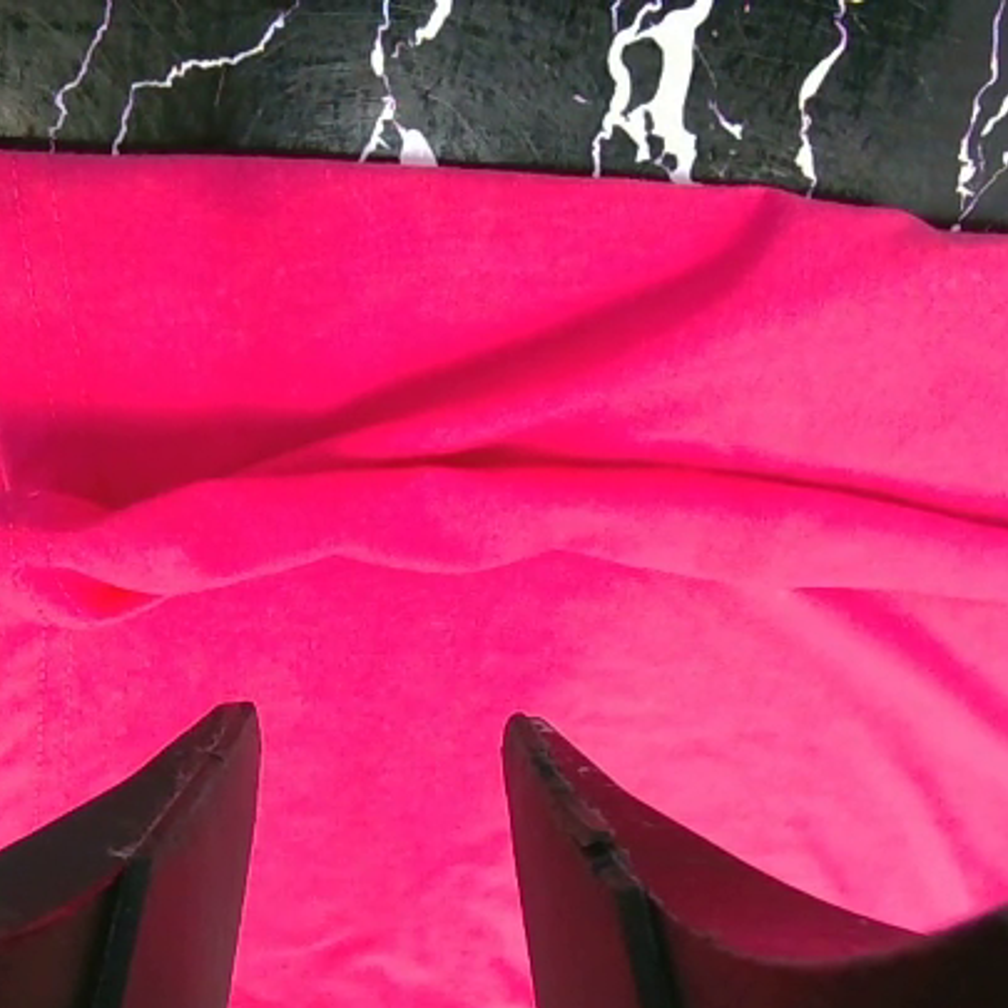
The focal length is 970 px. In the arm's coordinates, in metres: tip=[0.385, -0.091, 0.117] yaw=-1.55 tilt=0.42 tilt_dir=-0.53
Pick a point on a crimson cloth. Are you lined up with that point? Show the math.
Crimson cloth: pixel (775, 491)
Spot straight below the gripper: (306, 521)
Gap right in the image ≈ 0.126 m
Gap up in the image ≈ -0.007 m, ignoring height (the point only appears above the landing spot because of the viewpoint)
Image right, in the arm's axes = (cos(yaw), sin(yaw)) = (cos(-1.55), sin(-1.55)) = (0.021, -1.000)
Image up, in the arm's axes = (-sin(yaw), cos(yaw)) = (1.000, 0.021)
Move = gap right × image right + gap up × image up = 0.126 × (0.021, -1.000) + (-0.007) × (1.000, 0.021) = (-0.004, -0.126) m
Goal = tip + move = (0.385, -0.091) + (-0.004, -0.126) = (0.381, -0.217) m
Distance to move = √((-0.004)² + (-0.126)²) = 0.126 m
Lined up (within 0.02 m)? 0.126 ≥ 0.02, so no
